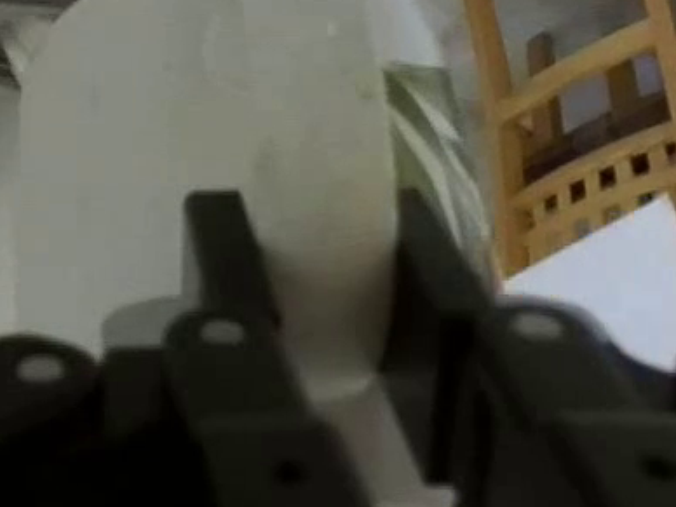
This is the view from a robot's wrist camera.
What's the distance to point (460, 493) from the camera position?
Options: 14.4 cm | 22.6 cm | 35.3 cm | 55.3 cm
14.4 cm
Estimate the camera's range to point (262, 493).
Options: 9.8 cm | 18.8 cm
9.8 cm
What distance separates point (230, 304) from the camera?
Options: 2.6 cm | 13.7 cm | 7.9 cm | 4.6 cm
13.7 cm
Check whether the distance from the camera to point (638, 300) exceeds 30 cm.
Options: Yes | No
Yes
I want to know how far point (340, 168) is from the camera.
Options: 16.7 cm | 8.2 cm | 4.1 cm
16.7 cm
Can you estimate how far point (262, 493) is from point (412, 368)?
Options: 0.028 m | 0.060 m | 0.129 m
0.060 m
